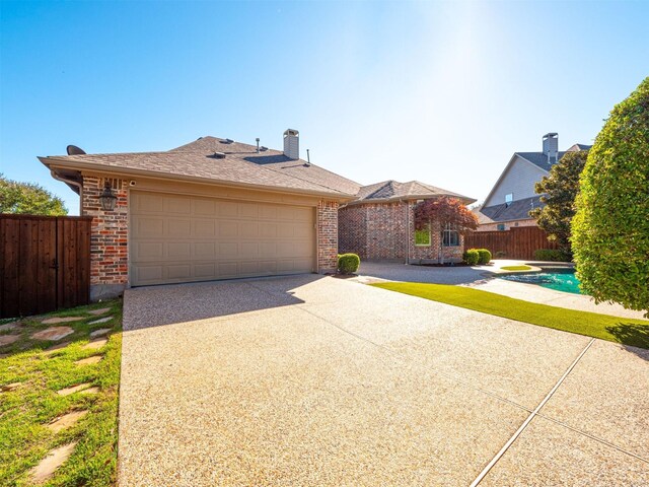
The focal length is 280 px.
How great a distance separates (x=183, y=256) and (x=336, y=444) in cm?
642

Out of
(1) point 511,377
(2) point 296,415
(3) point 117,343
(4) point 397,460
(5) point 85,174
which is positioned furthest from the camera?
(5) point 85,174

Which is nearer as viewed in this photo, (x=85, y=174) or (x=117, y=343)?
(x=117, y=343)

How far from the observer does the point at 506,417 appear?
2012mm

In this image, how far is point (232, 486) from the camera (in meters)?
1.39

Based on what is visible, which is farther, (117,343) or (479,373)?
(117,343)

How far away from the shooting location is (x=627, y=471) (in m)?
1.53

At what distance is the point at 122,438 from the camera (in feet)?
5.62

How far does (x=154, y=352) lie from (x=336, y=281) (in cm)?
518

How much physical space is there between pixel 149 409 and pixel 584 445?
2926 mm

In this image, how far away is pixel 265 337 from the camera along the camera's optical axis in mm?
3568

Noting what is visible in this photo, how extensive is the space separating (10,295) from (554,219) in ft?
65.2

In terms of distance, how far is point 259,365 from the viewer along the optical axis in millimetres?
2773

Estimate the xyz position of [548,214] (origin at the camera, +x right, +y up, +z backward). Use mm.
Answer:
(11770, 1521, -14531)

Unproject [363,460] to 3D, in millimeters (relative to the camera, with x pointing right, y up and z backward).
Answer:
(224, -1243, -1585)

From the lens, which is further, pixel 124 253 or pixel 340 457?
pixel 124 253

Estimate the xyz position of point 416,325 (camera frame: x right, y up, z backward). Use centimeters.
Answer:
(138, -123, -416)

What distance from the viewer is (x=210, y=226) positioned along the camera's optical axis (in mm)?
7281

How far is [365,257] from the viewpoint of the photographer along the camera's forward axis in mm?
15125

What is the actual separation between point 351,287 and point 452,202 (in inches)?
367

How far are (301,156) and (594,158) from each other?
615 inches

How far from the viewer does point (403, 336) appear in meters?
3.69

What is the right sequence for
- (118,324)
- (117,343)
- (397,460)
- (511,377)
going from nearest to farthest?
(397,460)
(511,377)
(117,343)
(118,324)
